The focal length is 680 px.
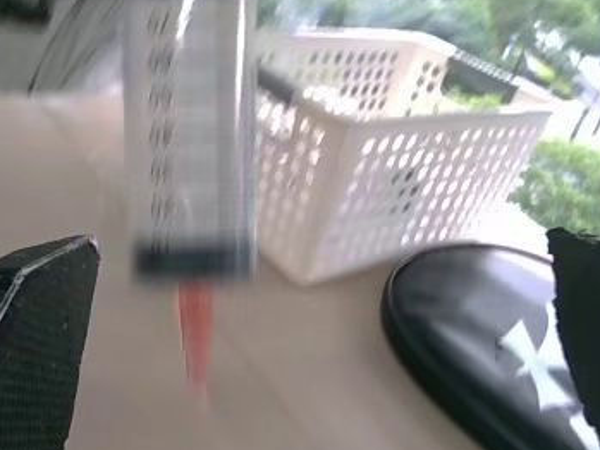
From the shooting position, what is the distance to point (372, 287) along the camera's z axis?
0.45 metres

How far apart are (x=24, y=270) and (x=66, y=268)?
0.043 feet

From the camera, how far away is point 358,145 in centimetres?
36.8

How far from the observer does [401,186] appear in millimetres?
403

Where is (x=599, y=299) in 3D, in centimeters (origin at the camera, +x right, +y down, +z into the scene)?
(3.9, 1.0, 9.2)

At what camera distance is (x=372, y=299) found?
1.452ft

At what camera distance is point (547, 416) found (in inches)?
13.54

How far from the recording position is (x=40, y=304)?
80 millimetres

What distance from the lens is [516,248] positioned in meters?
0.48

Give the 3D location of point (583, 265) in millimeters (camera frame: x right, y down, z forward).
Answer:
(39, 6, 97)

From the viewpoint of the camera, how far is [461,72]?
55.0 centimetres

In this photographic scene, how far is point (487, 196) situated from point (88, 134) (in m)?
0.33

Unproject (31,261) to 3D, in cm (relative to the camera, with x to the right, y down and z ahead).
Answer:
(-3.3, 0.5, 8.2)

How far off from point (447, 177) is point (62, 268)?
13.95 inches

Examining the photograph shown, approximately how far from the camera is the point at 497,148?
16.99 inches

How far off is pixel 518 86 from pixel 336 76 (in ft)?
0.45

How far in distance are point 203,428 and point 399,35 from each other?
0.36m
